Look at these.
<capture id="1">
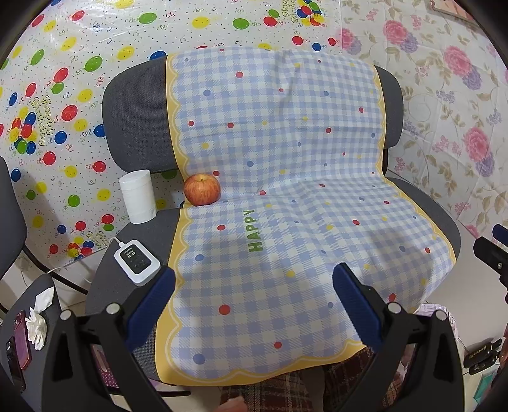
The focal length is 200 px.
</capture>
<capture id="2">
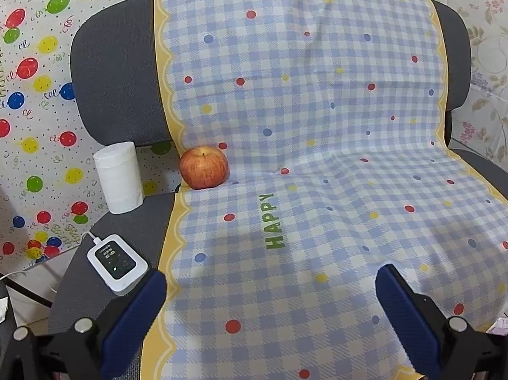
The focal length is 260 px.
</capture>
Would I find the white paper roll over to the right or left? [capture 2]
left
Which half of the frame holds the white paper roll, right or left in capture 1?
left
